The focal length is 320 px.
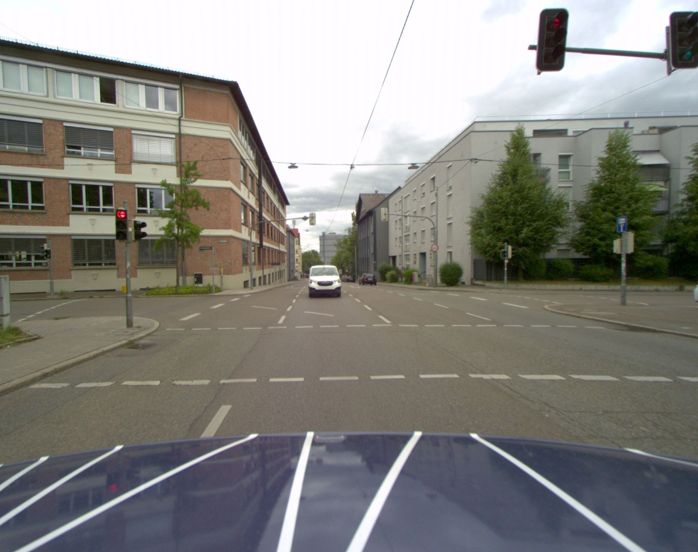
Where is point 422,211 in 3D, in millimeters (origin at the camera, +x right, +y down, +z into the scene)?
(8607, -7900, 40122)

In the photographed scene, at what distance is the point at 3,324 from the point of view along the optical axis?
7001mm

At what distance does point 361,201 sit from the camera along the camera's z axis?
69.4 m

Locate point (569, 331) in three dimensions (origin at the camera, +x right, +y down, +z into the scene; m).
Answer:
(5.73, 1.47, 9.23)

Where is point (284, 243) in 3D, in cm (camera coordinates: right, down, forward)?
(-1374, -666, 6462)

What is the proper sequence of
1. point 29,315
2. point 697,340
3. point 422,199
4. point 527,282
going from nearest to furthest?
point 697,340, point 29,315, point 527,282, point 422,199

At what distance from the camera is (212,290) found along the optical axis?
19.5 metres

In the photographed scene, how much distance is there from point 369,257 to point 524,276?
129 ft

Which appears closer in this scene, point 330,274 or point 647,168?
point 330,274

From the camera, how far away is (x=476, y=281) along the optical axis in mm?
27737

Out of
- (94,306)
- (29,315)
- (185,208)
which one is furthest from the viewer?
(185,208)

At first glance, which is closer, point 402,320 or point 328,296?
point 402,320

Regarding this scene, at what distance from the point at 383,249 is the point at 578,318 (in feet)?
152

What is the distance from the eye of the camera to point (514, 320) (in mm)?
11075

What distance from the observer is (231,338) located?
7.78 meters

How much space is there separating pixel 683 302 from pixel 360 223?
5958cm

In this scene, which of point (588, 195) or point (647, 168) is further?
point (647, 168)

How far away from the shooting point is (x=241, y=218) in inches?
1053

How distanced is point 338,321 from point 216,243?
54.6 feet

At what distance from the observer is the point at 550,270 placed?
26.7 metres

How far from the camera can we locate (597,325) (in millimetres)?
10426

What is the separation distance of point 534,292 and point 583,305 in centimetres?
719

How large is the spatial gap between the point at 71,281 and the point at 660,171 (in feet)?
152
